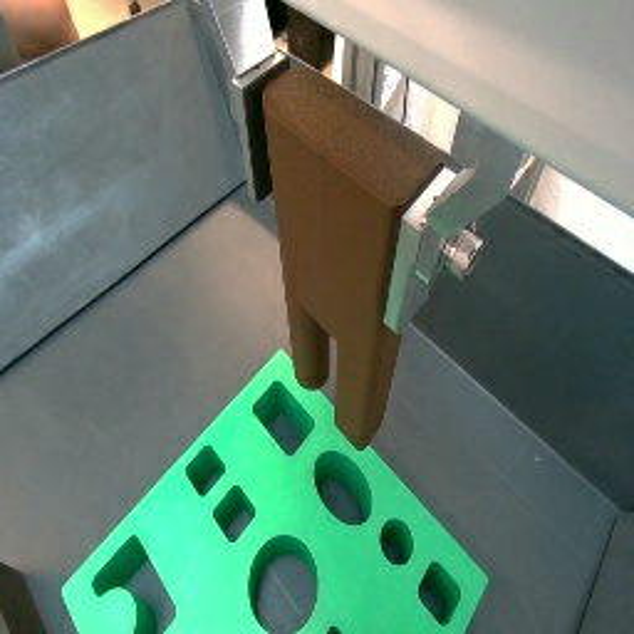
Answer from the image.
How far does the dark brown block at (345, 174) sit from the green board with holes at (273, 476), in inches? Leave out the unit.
10.0
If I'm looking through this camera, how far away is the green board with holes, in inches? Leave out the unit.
12.9
